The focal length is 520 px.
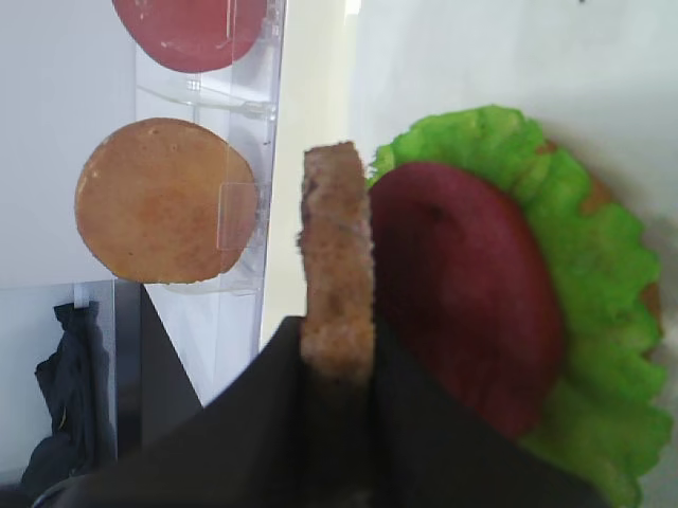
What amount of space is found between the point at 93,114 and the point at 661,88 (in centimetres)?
69.8

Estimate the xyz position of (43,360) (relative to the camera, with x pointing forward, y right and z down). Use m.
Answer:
(1.347, -0.769, 0.316)

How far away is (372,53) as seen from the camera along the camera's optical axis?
0.20 metres

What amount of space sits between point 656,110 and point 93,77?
0.69 metres

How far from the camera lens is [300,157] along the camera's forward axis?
0.763 feet

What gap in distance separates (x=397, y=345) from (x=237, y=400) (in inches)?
1.39

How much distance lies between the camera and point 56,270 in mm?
716

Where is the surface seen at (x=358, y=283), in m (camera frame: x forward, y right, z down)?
(0.095, 0.003, 0.008)

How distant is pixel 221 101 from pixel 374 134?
0.19m

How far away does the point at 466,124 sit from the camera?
132mm

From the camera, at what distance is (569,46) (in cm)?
12.8

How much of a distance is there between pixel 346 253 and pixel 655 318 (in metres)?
0.06

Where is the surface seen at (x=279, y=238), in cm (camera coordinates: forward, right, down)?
(24.5, -3.0, 0.0)

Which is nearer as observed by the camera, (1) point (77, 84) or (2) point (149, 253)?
(2) point (149, 253)

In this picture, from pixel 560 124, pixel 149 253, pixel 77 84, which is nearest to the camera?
pixel 560 124

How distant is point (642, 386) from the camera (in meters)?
0.10

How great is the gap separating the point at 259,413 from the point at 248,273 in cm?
25.9

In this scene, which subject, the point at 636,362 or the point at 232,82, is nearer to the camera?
the point at 636,362

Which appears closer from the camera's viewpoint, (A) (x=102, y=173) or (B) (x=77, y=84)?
(A) (x=102, y=173)

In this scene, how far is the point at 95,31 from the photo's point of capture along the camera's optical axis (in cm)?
64.8

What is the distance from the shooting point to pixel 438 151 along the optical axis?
0.14 metres

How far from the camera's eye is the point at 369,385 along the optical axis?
9.7cm

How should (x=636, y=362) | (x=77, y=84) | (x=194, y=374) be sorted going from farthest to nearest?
(x=77, y=84) → (x=194, y=374) → (x=636, y=362)
